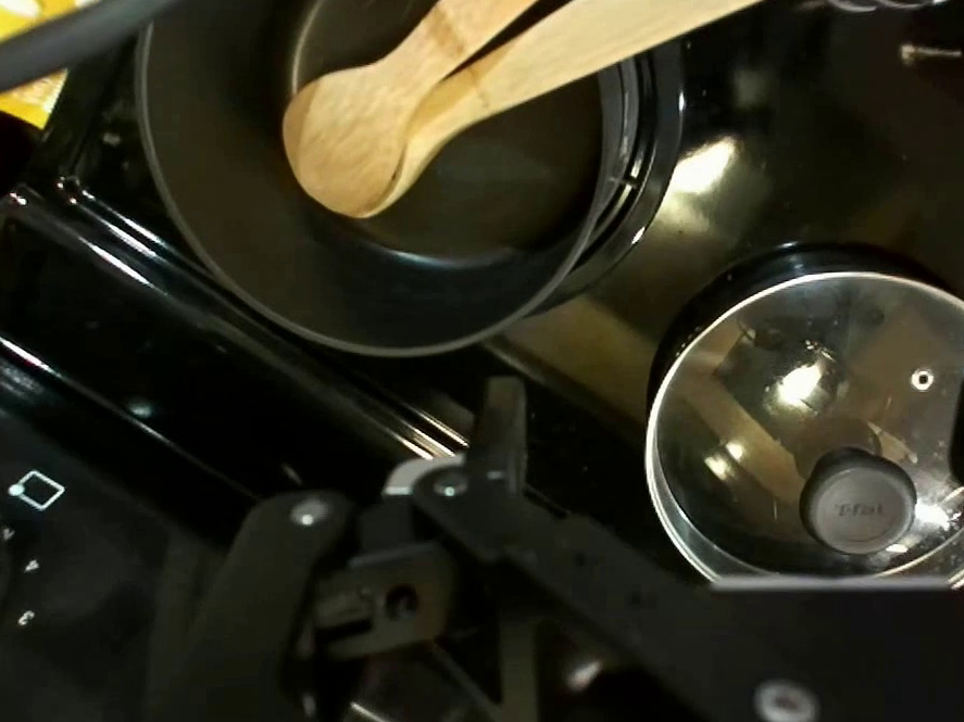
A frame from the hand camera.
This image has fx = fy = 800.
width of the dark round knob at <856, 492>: 2.0 in
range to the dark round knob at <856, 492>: 14.6 in
